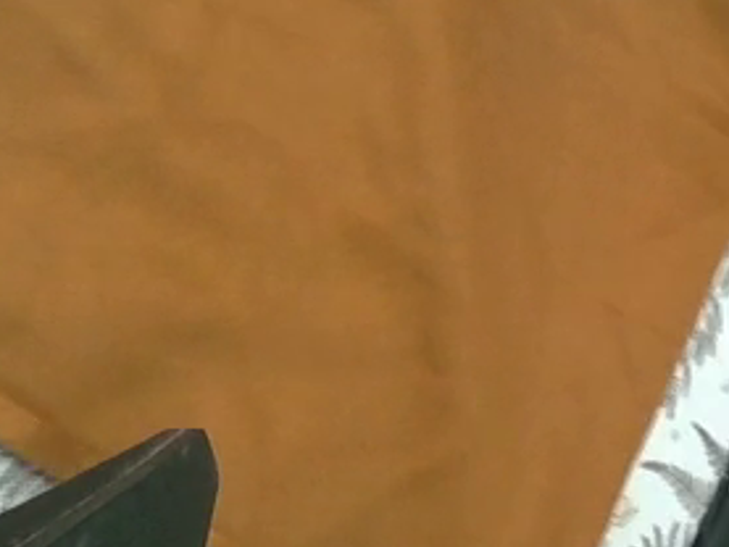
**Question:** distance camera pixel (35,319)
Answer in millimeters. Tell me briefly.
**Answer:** Its depth is about 215 millimetres.

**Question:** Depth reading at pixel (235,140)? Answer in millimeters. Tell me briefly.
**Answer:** The camera is 241 millimetres from pixel (235,140).

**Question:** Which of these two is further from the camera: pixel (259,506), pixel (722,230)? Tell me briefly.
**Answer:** I think pixel (722,230).

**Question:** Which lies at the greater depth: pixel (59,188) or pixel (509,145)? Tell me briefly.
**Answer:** Pixel (509,145) sits farther back.

